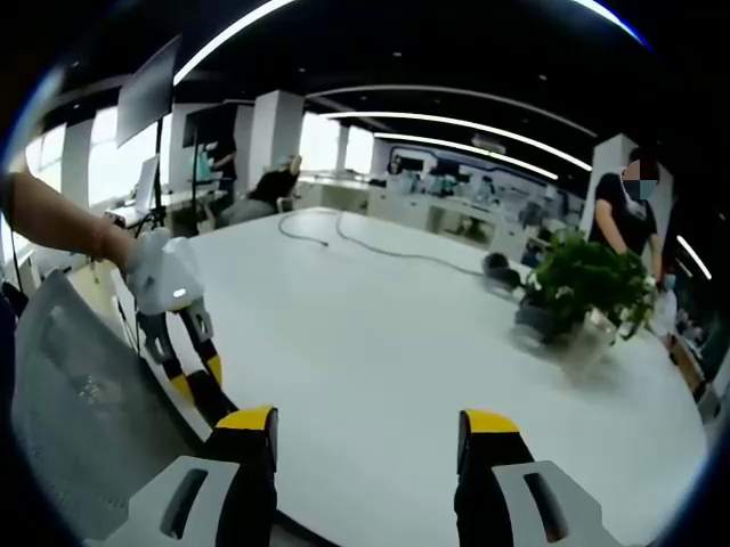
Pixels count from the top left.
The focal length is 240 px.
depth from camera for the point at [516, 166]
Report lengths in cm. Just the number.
332.2
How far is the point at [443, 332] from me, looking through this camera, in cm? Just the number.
44.1
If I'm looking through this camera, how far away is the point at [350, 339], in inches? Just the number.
15.5
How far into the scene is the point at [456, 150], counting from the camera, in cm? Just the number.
372.1
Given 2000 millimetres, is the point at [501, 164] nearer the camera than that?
Nope
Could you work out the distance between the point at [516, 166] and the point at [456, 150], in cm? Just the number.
116.5
